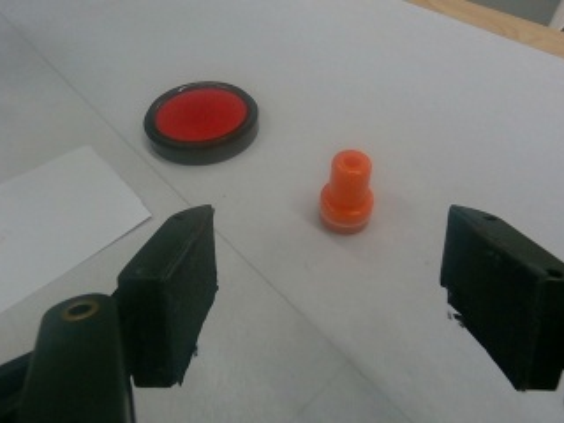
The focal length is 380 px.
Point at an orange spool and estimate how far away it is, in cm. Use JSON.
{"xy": [346, 198], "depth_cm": 17.5}
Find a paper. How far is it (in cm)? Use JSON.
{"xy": [9, 238], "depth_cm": 18.8}
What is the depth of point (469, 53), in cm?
30.5
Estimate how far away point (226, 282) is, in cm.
17.2
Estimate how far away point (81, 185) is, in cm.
21.1
